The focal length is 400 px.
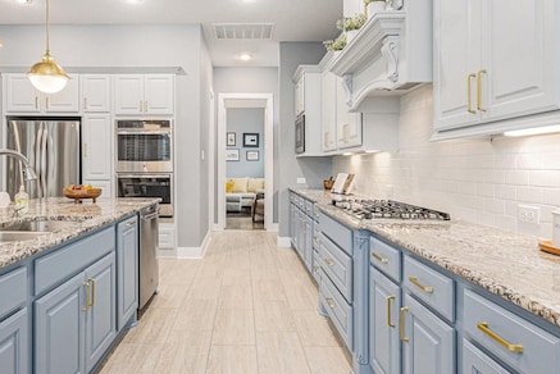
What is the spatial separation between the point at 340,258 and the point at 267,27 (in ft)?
11.8

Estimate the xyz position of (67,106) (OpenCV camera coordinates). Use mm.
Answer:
(-2623, -998, 5020)

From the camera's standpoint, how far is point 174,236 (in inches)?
201

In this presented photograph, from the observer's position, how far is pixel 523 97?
1.31 m

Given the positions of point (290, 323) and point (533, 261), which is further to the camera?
point (290, 323)

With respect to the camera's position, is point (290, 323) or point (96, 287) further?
point (290, 323)

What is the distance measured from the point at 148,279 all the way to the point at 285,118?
320cm

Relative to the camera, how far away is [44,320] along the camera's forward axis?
5.41 feet

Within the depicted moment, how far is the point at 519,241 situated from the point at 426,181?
1163mm

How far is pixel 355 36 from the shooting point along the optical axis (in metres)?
2.44

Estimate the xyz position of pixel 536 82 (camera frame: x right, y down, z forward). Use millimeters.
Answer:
(827, -337, 1237)

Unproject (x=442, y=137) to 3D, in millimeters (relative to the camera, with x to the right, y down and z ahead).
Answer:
(802, -244, 1920)

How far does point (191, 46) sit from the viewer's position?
5.08 meters

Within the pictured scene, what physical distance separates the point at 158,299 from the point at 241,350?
1.31m

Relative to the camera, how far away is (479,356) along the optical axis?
113 centimetres

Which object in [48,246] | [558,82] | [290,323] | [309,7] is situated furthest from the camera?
[309,7]

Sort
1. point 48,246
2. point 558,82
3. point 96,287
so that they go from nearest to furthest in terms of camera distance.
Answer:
point 558,82 → point 48,246 → point 96,287

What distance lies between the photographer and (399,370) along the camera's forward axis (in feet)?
5.61

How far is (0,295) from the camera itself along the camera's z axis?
1.37m

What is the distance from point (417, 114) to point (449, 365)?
192 cm

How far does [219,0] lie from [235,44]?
142 centimetres

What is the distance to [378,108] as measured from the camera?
3128mm

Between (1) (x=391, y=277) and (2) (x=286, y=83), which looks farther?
(2) (x=286, y=83)
